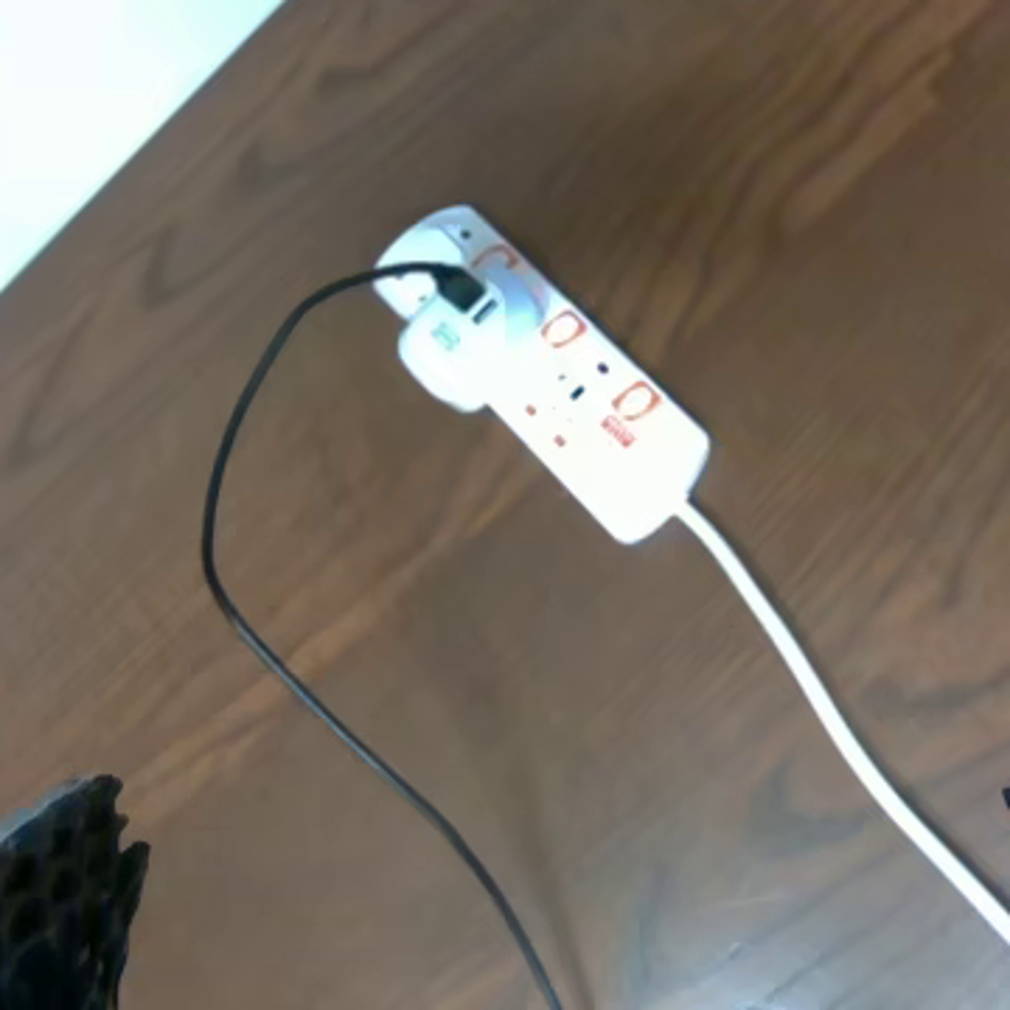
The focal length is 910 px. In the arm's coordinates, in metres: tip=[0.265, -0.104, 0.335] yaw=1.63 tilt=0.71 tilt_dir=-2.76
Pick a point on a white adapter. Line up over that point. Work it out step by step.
White adapter: at (514, 354)
Going straight down, the gripper lands at: (744, 746)
Offset right in the picture ≈ -0.099 m
Offset up in the picture ≈ 0.185 m
Picture right, in the arm's axes = (cos(yaw), sin(yaw)) = (cos(1.63), sin(1.63)) = (-0.059, 0.998)
Picture up, in the arm's axes = (-sin(yaw), cos(yaw)) = (-0.998, -0.059)
Move = offset right × picture right + offset up × picture up = -0.099 × (-0.059, 0.998) + 0.185 × (-0.998, -0.059) = (-0.179, -0.110) m
New position = tip + move = (0.265, -0.104) + (-0.179, -0.110) = (0.086, -0.214) m
Distance to move = √((-0.179)² + (-0.110)²) = 0.210 m
Lined up before moving (within 0.02 m)? 0.210 ≥ 0.02, so no
